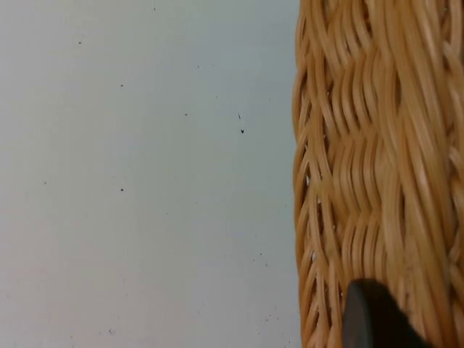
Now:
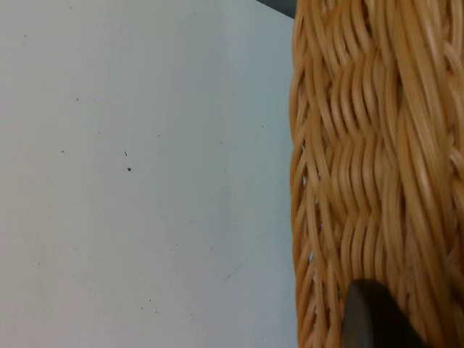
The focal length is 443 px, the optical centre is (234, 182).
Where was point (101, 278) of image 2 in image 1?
[221, 223]
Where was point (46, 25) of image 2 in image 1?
out of view
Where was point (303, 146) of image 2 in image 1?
moved
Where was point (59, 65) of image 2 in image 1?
[184, 29]
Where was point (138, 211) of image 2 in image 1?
[253, 164]
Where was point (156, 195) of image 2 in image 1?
[269, 150]
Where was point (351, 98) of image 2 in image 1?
moved
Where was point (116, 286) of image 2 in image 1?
[234, 231]
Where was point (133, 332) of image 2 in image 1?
[249, 274]
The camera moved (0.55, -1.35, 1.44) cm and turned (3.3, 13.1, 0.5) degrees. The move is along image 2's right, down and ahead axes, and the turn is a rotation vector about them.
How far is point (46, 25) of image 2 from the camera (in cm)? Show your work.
In image 1: out of view, so can't triangulate
Depth ≈ 28.1 cm
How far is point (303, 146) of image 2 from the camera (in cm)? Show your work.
In image 1: it moved, so can't triangulate
Depth ≈ 14.4 cm
